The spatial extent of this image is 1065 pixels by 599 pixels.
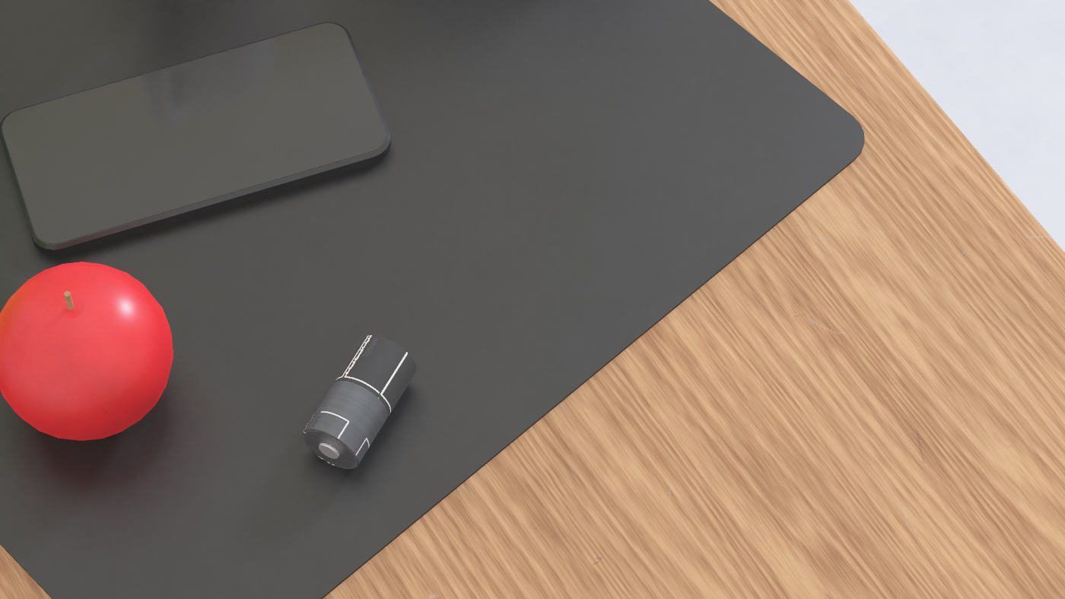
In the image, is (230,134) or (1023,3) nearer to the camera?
(230,134)

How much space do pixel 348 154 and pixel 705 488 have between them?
0.22 metres

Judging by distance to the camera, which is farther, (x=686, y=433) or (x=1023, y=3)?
(x=1023, y=3)

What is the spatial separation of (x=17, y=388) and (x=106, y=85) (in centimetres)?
18.2

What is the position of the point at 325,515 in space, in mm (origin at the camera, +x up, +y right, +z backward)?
(-87, -83, -1174)

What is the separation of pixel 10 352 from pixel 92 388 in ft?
0.12

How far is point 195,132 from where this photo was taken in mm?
1266

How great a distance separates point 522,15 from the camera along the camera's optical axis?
1.31 meters

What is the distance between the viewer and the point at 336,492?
1.18 m

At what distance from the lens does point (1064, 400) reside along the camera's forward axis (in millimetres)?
1201

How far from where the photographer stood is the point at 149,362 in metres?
1.16

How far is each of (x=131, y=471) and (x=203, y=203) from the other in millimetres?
129

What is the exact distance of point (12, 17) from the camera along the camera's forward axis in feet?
4.30

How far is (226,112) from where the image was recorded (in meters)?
1.27

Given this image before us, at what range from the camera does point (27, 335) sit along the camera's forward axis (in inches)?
45.19

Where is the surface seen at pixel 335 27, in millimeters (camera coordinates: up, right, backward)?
(121, -87, -1296)

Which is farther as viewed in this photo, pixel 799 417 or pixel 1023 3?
pixel 1023 3

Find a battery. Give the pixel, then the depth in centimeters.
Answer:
(359, 402), 117.3 centimeters
